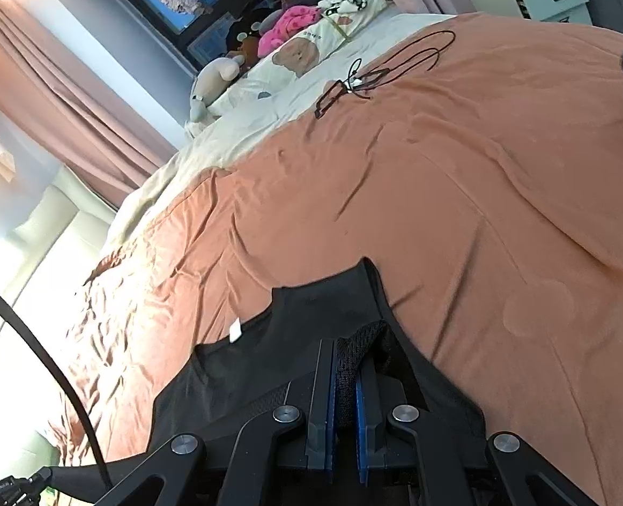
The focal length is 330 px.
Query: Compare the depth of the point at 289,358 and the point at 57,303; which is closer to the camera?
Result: the point at 289,358
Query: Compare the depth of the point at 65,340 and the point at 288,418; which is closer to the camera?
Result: the point at 288,418
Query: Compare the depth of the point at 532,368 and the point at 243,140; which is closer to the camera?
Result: the point at 532,368
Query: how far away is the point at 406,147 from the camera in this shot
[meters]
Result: 0.470 m
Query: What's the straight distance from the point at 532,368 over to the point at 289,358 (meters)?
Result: 0.242 m
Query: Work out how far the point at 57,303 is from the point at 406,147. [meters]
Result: 1.415 m
